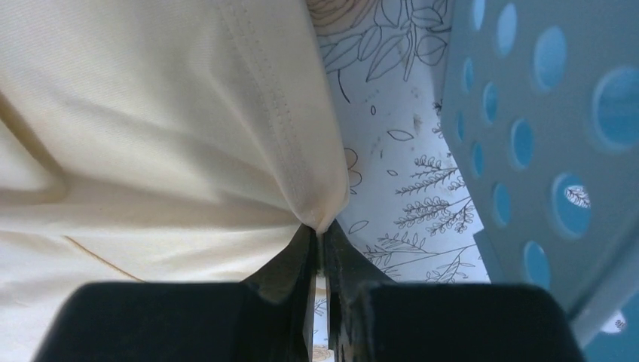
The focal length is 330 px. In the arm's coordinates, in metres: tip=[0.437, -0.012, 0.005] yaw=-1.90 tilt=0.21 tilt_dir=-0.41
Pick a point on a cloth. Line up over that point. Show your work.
Cloth: pixel (172, 160)
Spot straight below the gripper: (320, 224)
Gap right in the picture: about -0.056 m
Gap up in the picture: about 0.038 m
Picture right, in the arm's axes = (cos(yaw), sin(yaw)) = (cos(-1.90), sin(-1.90)) = (-0.323, -0.946)
Picture up, in the arm's axes = (-sin(yaw), cos(yaw)) = (0.946, -0.323)
Move = gap right * picture right + gap up * picture up = -0.056 * (-0.323, -0.946) + 0.038 * (0.946, -0.323) = (0.054, 0.041) m
Goal = tip + move = (0.437, -0.012) + (0.054, 0.041) = (0.491, 0.029) m
Distance to move = sqrt(0.054^2 + 0.041^2) = 0.068 m
Already lined up (within 0.02 m)? 0.068 >= 0.02, so no
